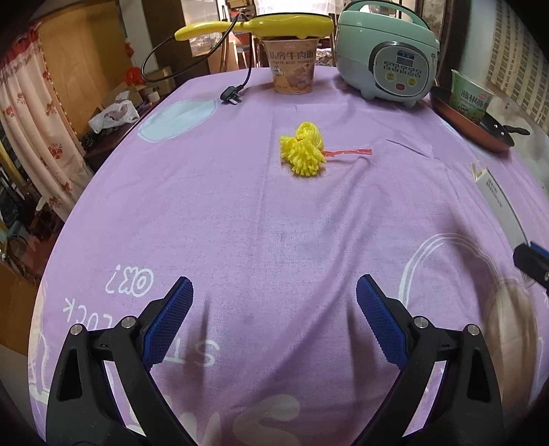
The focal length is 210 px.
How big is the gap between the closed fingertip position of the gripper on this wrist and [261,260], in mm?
34

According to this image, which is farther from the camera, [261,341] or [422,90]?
[422,90]

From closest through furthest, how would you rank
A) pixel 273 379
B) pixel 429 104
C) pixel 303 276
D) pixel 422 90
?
pixel 273 379 → pixel 303 276 → pixel 422 90 → pixel 429 104

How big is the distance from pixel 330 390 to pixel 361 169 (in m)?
0.208

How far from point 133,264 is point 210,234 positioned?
8.5 centimetres

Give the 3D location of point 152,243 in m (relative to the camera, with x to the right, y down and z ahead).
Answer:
(-0.118, 0.023, 0.178)

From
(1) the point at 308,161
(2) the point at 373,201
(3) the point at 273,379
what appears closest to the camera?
(3) the point at 273,379

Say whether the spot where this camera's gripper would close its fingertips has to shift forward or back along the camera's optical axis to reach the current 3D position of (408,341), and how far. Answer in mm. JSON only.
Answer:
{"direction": "back", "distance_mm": 73}

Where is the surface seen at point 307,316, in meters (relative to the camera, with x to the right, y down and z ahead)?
(0.022, 0.067, 0.133)

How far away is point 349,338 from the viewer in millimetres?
121

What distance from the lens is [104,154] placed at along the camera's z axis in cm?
110.2

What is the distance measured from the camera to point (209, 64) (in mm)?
1570

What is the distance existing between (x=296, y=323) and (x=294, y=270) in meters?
0.040

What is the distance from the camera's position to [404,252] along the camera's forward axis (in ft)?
0.502

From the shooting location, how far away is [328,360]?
4.47 inches

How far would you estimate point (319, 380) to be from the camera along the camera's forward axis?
0.106 m

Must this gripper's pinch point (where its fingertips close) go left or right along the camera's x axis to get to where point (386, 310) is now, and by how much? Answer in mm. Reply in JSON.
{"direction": "right", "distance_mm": 50}

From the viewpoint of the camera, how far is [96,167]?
3.903 ft

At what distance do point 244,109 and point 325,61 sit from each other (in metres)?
2.564

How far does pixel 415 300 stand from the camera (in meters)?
0.129

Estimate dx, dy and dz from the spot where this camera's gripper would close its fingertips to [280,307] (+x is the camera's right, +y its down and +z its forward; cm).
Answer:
(0.5, 2.7, 0.8)

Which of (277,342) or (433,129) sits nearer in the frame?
(277,342)

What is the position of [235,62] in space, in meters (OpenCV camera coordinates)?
(-0.522, -2.104, 2.225)

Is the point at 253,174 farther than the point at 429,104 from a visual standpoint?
No

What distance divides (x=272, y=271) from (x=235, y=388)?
3.63 inches

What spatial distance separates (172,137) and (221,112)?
96 millimetres

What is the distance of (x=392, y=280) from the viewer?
0.141 m
